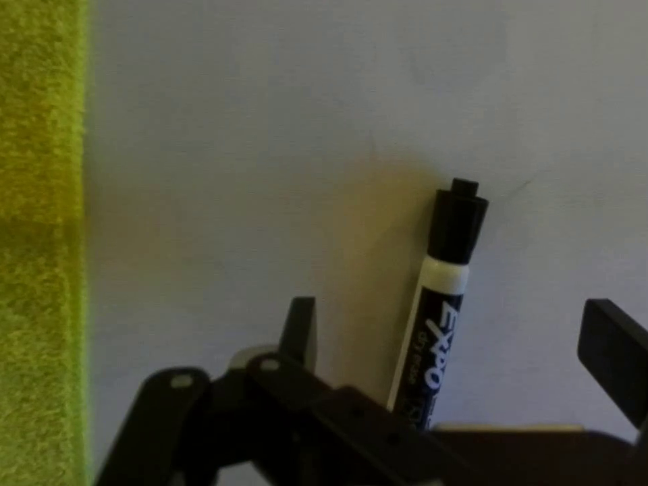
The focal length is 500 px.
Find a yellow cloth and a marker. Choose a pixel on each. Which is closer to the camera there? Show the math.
Yellow cloth: at (1, 44), depth ≈ 13.8 cm
Marker: at (460, 208), depth ≈ 16.7 cm
Comparison: 13.8 < 16.7
Answer: yellow cloth
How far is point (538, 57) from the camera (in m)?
0.17
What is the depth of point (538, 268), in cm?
19.5
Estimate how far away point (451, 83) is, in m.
0.17
